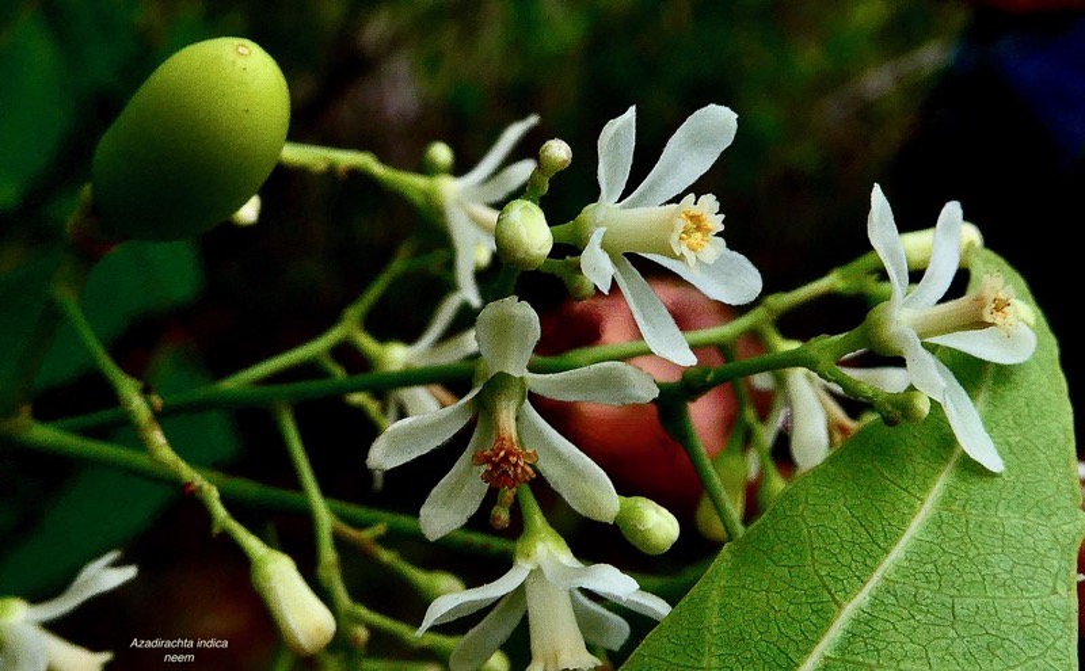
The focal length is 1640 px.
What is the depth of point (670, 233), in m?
0.07
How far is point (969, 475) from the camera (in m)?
0.08
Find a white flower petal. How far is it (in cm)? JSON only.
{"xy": [597, 384], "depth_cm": 7.0}
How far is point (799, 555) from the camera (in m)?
0.07
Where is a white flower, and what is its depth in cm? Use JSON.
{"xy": [513, 427], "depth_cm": 7.2}
